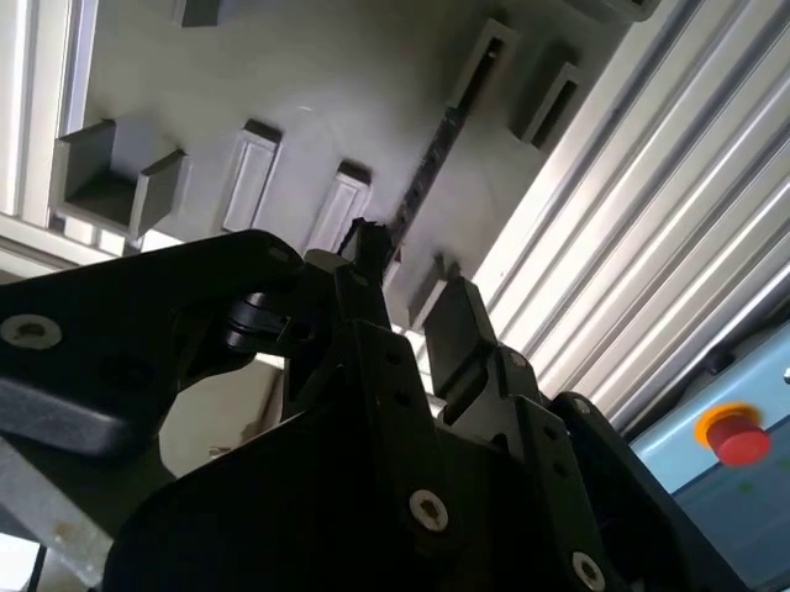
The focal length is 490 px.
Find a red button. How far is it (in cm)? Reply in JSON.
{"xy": [738, 440], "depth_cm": 27.2}
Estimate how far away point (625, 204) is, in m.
0.255
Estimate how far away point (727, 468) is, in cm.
31.3
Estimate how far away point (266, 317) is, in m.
0.105
